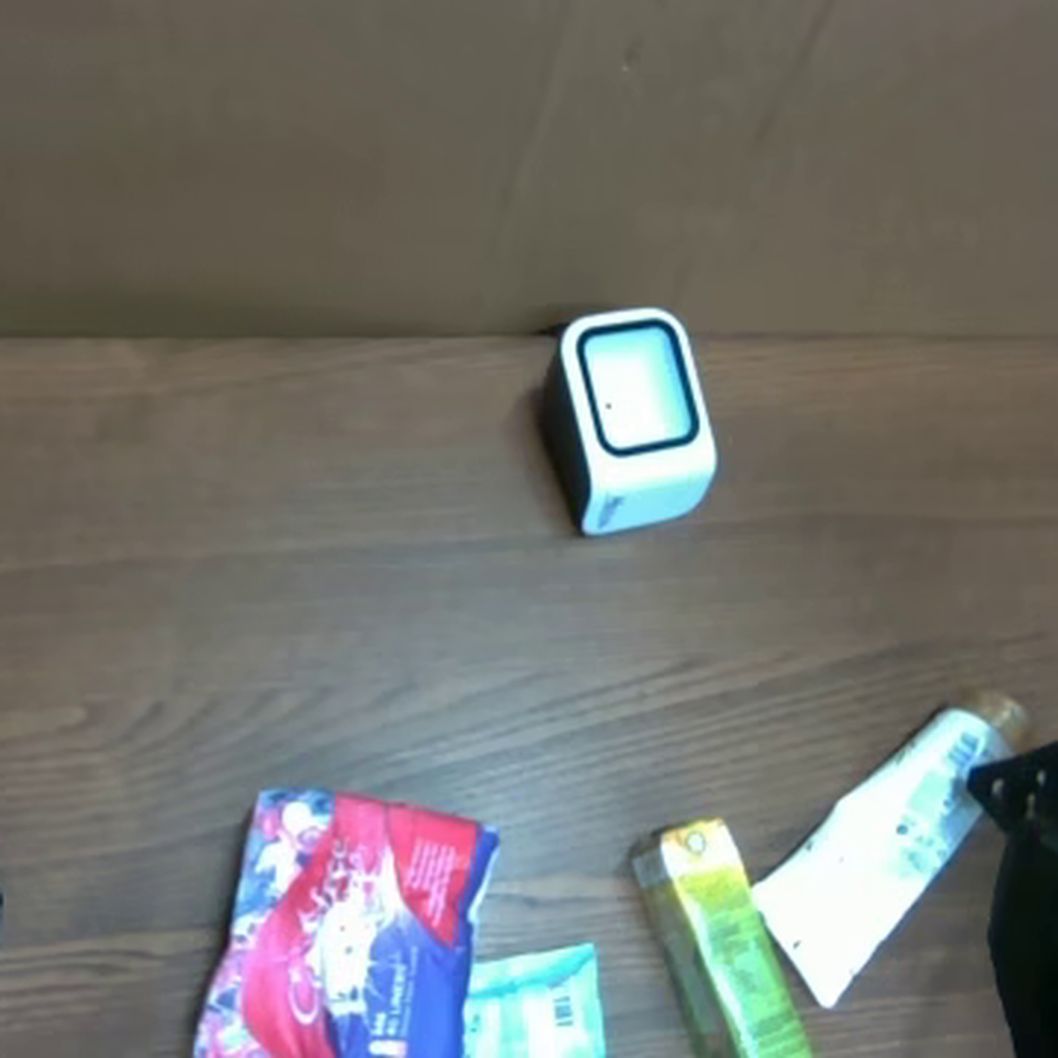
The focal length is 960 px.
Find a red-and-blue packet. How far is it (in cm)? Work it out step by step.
Location: (342, 974)
Edge pixels: (234, 918), (471, 959)
Span in the image = √((471 - 234)² + (959 - 918)²) = 241 px
True span ≈ 11.5 cm
Distance = focal length · true span / span in the image = 960 · 11.5 / 241 = 45.8 cm
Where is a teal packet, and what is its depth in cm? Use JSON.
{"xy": [530, 1009], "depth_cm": 48.2}
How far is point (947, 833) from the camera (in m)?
0.578
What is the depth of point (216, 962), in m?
0.488
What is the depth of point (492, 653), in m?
0.591
